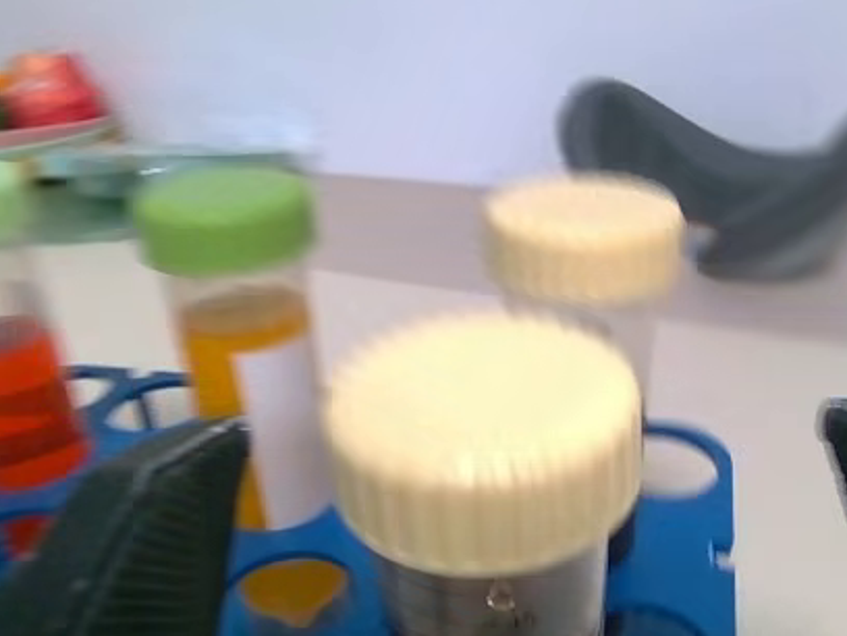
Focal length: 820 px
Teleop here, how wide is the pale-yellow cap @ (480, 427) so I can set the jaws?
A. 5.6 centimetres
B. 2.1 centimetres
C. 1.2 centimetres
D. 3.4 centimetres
D.
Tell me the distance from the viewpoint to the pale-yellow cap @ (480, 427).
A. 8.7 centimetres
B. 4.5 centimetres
A.
